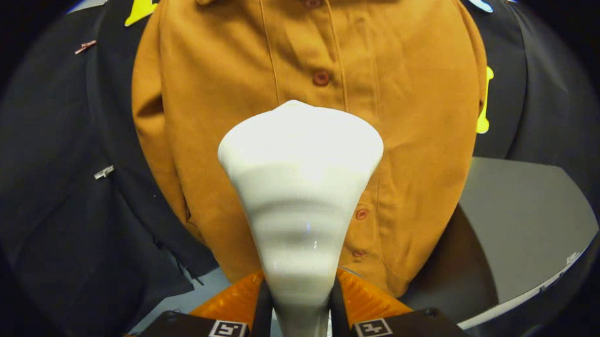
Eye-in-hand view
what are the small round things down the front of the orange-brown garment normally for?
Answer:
fastening the garment closed
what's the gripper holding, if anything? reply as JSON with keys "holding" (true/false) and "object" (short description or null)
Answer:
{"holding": true, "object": "smooth white object with a wide flared head and narrow neck"}
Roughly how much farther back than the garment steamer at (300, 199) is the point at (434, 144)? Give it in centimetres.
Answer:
About 8.3 cm
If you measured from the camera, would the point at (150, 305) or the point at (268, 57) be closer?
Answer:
The point at (268, 57)
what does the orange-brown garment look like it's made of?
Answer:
woven fabric, maybe cotton
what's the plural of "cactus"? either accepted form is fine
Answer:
cacti or cactuses
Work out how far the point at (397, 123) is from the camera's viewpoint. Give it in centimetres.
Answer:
About 19.1 cm
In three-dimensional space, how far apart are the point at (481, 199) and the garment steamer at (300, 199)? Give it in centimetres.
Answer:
About 26.9 cm
